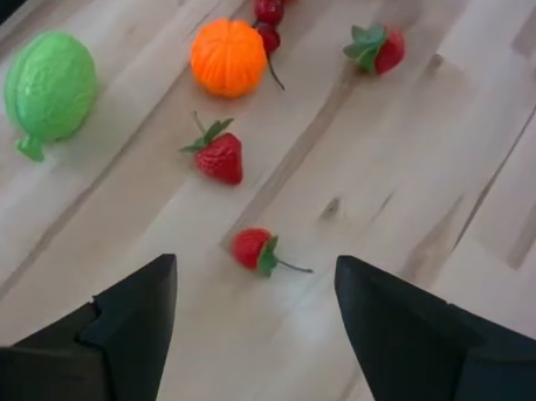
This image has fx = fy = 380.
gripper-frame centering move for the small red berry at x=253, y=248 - Right 0.3 in, down 2.0 in.
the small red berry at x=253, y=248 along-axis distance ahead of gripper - 4.6 in.
